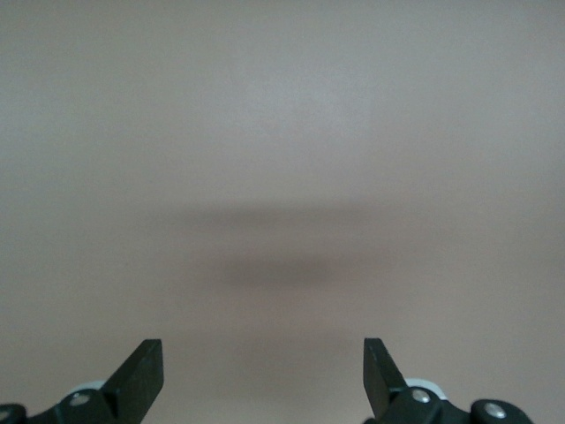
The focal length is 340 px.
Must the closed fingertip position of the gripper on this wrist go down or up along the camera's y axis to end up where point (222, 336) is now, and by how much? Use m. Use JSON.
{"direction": "down", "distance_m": 0.132}

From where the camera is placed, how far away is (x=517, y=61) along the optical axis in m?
0.467

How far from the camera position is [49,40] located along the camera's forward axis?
46.6cm

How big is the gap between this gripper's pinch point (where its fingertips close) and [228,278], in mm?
374

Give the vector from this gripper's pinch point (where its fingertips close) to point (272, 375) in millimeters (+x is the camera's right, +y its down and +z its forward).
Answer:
(-11, 200, 395)

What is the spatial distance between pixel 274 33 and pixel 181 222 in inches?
11.72

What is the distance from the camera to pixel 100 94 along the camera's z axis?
0.479 m

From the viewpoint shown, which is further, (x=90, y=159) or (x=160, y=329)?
(x=160, y=329)

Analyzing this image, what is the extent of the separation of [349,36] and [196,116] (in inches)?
9.33

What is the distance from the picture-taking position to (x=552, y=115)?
47.9 cm

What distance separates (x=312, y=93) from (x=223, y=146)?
146 mm

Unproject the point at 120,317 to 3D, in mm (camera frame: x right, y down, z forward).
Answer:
(-263, 162, 542)

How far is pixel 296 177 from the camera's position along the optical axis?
499 millimetres

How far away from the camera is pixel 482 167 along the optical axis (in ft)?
1.619

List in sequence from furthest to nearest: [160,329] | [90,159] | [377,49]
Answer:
[160,329] → [90,159] → [377,49]

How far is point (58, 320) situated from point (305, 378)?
1.345 feet

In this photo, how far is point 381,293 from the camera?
0.531 m

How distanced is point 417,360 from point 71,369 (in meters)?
0.568

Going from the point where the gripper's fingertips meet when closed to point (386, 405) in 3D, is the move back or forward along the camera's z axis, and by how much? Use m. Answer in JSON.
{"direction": "back", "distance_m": 0.049}

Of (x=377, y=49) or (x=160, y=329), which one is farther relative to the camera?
(x=160, y=329)

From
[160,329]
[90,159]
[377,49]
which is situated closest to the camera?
[377,49]

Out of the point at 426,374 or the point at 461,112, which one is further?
the point at 426,374

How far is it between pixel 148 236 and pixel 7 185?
0.220m

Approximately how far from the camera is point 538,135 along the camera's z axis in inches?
19.08

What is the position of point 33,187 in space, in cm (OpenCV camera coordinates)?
(-37.5, -4.2, 50.4)

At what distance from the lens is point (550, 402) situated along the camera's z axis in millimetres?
564

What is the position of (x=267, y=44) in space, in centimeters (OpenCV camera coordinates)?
(-2.4, -23.4, 46.5)
